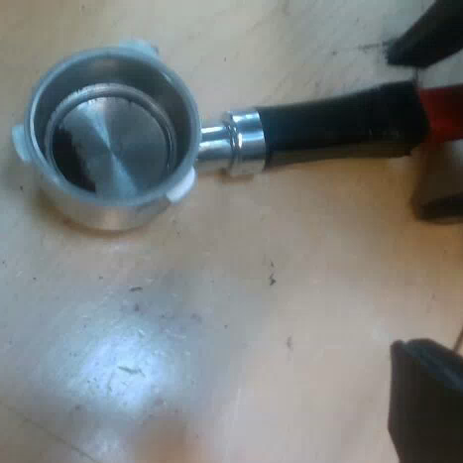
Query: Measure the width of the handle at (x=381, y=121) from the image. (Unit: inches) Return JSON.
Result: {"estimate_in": 0.9}
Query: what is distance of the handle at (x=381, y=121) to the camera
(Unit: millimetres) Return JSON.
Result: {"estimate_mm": 236}
